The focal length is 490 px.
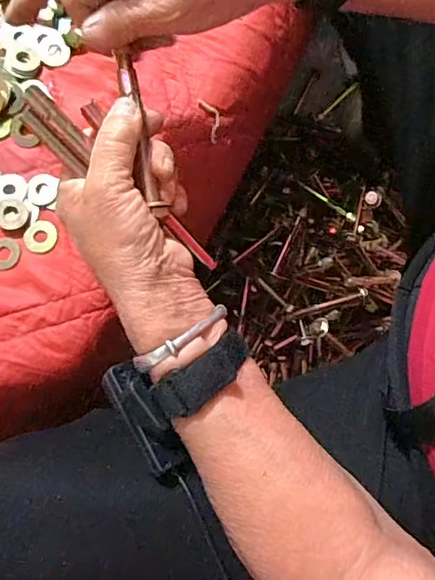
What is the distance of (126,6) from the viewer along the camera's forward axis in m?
0.268

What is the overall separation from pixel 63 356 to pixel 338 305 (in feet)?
1.140

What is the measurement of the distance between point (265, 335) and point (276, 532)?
36.2cm

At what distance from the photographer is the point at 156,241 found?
28.0cm

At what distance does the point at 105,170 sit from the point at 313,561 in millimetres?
234

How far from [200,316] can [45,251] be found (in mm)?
150

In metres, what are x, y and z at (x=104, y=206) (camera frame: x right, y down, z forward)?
(-0.060, -0.046, 0.265)

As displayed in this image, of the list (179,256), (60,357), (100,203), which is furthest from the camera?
(60,357)

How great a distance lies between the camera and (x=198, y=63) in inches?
15.33

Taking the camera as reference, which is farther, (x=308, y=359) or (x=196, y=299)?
(x=308, y=359)

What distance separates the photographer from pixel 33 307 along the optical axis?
1.201ft

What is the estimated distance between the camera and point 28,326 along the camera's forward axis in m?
0.364

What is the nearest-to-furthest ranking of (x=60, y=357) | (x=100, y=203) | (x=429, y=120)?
(x=100, y=203) < (x=60, y=357) < (x=429, y=120)

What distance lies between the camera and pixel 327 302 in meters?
0.595

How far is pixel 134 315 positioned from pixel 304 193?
1.347ft

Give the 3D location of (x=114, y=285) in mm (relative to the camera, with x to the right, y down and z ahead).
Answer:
(-56, -3, 275)

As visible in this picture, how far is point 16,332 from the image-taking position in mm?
363

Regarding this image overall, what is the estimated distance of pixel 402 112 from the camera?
0.636 metres

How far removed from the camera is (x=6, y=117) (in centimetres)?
38.4

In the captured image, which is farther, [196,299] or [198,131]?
[198,131]

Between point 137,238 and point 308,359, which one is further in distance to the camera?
point 308,359

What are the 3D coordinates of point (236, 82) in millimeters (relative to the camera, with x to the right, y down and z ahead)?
(16, -171, 395)

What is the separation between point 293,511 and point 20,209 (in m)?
0.283
